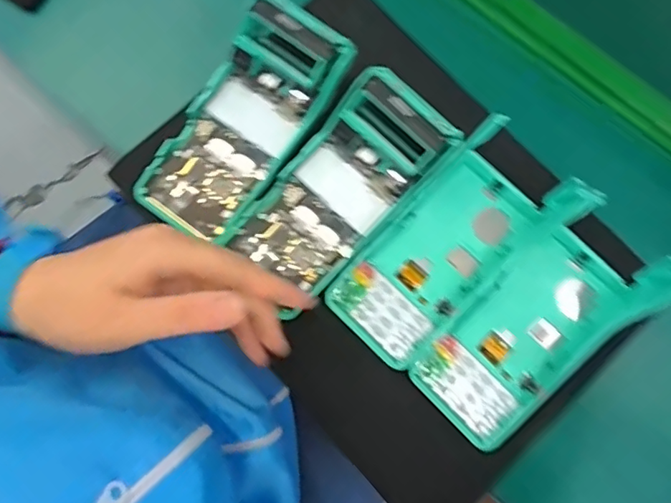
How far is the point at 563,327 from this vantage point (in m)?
0.392

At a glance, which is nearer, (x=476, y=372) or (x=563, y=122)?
(x=476, y=372)

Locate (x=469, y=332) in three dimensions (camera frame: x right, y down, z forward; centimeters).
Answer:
(9.0, 5.4, 38.0)

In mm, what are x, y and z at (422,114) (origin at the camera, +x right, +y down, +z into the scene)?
(54, -87, 329)

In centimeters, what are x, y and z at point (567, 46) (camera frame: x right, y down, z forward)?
(18.2, -16.4, 42.0)

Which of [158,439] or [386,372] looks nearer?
[158,439]

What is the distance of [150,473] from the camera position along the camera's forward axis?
25.8cm

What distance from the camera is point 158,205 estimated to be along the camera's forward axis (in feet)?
1.203

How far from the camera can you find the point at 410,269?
38.4 centimetres

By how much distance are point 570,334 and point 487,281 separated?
0.238ft

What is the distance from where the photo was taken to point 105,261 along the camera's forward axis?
26.4 cm

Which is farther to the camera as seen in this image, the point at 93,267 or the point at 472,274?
the point at 472,274

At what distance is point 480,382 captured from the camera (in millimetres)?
379

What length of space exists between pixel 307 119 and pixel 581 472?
360 mm

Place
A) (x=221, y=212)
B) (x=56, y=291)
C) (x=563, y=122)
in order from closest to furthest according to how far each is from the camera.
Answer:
(x=56, y=291)
(x=221, y=212)
(x=563, y=122)

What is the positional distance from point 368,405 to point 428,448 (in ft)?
0.185

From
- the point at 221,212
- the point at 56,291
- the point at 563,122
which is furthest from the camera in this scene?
the point at 563,122

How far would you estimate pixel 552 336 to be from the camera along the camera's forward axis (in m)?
0.390

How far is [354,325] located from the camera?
372 millimetres

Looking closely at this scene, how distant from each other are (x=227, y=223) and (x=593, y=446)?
34.9cm

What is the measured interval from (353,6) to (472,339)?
0.871ft

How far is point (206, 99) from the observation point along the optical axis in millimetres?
370

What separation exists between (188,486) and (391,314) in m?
0.173
